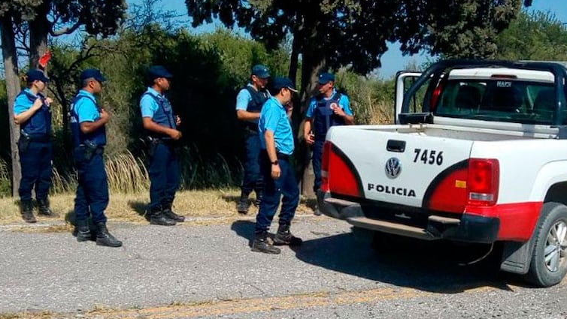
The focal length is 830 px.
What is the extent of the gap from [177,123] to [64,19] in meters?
3.23

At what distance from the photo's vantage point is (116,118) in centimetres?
1509

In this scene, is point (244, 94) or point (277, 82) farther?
point (244, 94)

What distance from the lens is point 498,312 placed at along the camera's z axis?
6526mm

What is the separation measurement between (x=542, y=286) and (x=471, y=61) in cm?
267

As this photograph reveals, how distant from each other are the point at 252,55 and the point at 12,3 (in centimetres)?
770

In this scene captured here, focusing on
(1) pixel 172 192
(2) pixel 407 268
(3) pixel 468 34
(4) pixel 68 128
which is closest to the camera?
(2) pixel 407 268

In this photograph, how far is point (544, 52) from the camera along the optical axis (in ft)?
70.9

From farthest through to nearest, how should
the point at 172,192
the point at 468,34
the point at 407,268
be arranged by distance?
the point at 468,34 → the point at 172,192 → the point at 407,268

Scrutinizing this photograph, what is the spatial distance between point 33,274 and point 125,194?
481cm

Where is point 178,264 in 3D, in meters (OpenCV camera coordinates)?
(-0.98, 0.98, 7.74)

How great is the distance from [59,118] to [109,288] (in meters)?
8.67

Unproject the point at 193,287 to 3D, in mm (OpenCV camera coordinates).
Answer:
(-760, 1081, 7011)

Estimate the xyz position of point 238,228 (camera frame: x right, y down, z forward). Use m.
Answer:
(-0.51, 0.78, 9.40)

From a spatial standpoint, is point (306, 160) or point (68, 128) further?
point (68, 128)

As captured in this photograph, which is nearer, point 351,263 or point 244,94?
point 351,263

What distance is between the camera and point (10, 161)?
48.1ft

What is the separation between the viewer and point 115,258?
312 inches

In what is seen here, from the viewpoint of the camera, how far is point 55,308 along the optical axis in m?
6.40

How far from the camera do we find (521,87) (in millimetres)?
8276

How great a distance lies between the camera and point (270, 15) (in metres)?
10.8

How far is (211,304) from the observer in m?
6.60

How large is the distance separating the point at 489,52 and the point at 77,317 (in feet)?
25.8
